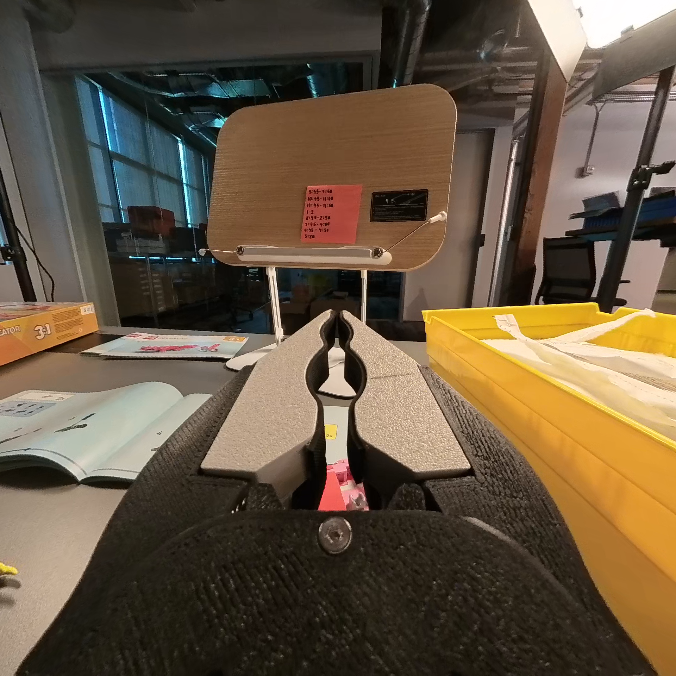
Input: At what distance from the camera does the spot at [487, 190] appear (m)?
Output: 3.51 m
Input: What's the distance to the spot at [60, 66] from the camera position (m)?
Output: 2.44 m
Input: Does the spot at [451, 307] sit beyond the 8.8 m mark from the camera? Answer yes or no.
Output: no
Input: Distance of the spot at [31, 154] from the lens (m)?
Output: 2.50 m
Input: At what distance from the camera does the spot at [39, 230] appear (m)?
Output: 2.67 m
